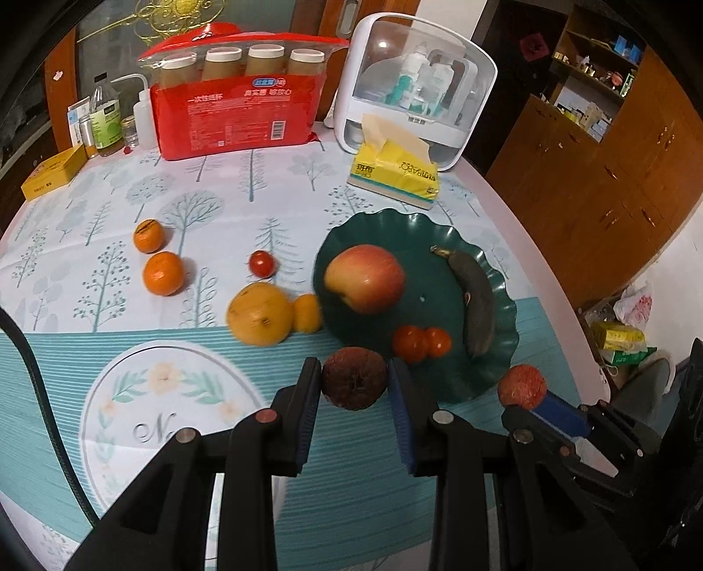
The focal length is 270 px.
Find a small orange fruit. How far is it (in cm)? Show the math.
Pixel: (307, 312)
Opposite edges: (308, 293), (308, 333)
Size in pixels = 333 − 293 = 40 px
Actual size ≈ 3.5 cm
Distance from the camera = focal length × actual size ÷ size in pixels = 270 × 3.5 ÷ 40 = 23.6 cm
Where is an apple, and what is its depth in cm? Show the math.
Pixel: (364, 277)
Opposite edges: (338, 254), (397, 302)
Size in pixels = √((397 − 338)² + (302 − 254)²) = 76 px
Actual size ≈ 6.4 cm
Distance from the camera = focal length × actual size ÷ size in pixels = 270 × 6.4 ÷ 76 = 22.7 cm
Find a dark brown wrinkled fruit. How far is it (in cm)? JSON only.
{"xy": [353, 377], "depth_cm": 11.1}
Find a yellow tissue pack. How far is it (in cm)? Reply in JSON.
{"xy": [395, 173], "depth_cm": 36.1}
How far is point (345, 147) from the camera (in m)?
0.441
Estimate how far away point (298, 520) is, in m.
0.153
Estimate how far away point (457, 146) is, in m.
0.429
